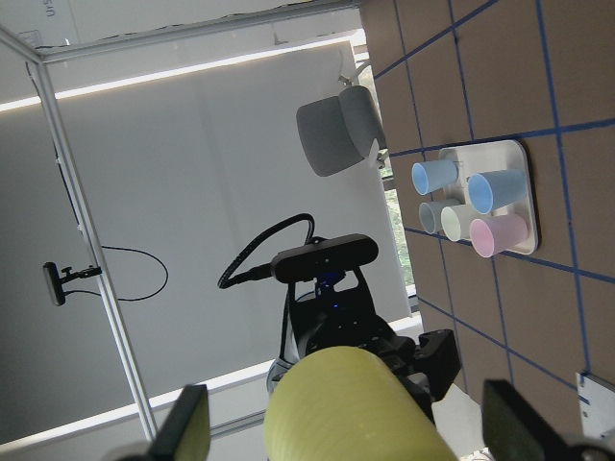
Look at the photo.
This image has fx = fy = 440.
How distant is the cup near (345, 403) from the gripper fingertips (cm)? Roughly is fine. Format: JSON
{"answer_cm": 3}
